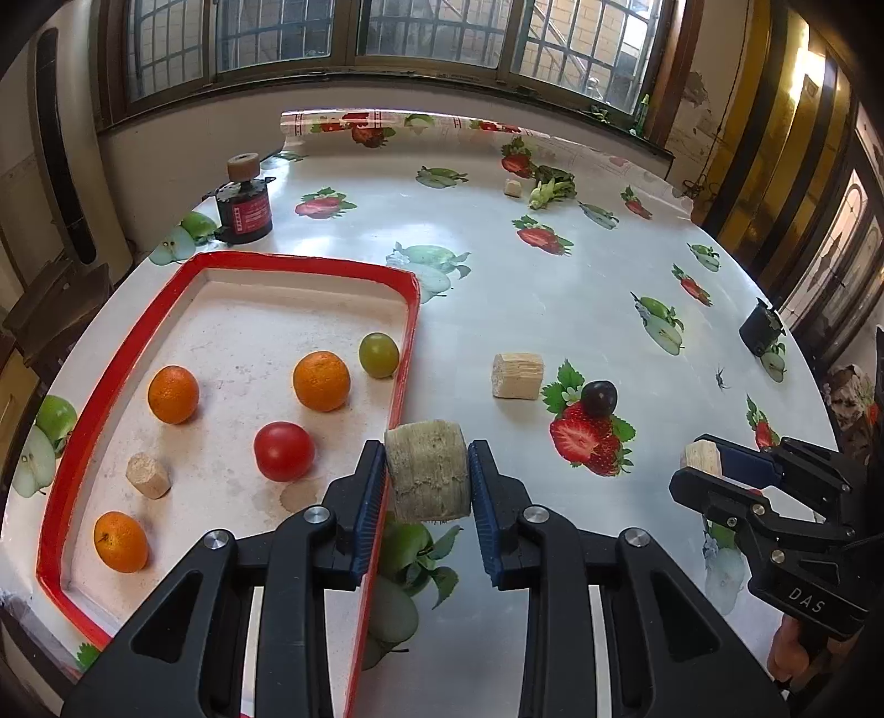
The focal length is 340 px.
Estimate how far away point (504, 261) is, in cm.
32.6
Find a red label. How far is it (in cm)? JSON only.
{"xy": [250, 215], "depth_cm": 28.8}
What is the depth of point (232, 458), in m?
0.169
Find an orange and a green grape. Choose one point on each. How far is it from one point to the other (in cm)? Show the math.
Orange: pixel (320, 377), depth ≈ 18.2 cm
Green grape: pixel (379, 355), depth ≈ 20.6 cm
Difference across the image ≈ 3.2 cm
Depth difference = 20.6 - 18.2 = 2.4 cm
Straight-line distance = √(difference across the image² + depth difference²) = √(3.2² + 2.4²) = 4.0 cm
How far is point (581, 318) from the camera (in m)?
0.287
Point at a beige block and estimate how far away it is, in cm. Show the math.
Pixel: (517, 372)
Opposite edges: (516, 398), (518, 353)
Size in the image = √((518 - 516)² + (398 - 353)²) = 45 px
True size ≈ 3.0 cm
Distance from the camera = focal length · true size / size in the image = 340 · 3.0 / 45 = 22.7 cm
